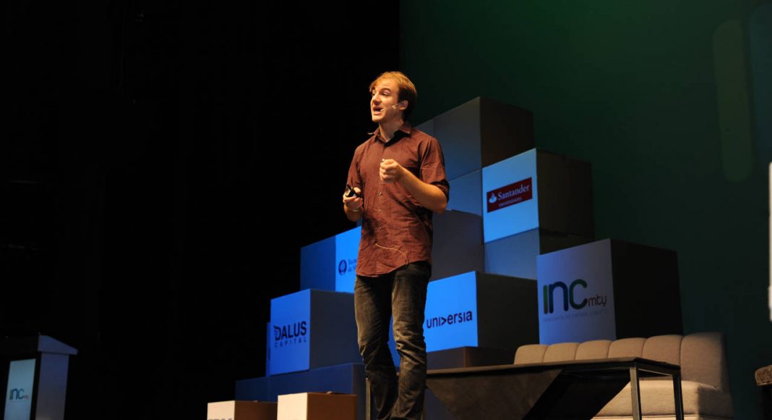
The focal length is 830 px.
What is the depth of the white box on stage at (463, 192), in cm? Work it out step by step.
Endpoints: (480, 169), (480, 216)
Actual span ≈ 24.3 cm
Span in pixels = 216 − 169 = 47 px
Depth = focal length × actual span / span in pixels = 830 × 24.3 / 47 = 429.1 cm
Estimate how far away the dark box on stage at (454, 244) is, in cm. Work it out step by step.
Endpoints: (454, 209), (454, 275)
Actual span ≈ 33.1 cm
Span in pixels = 275 − 209 = 66 px
Depth = focal length × actual span / span in pixels = 830 × 33.1 / 66 = 416.3 cm
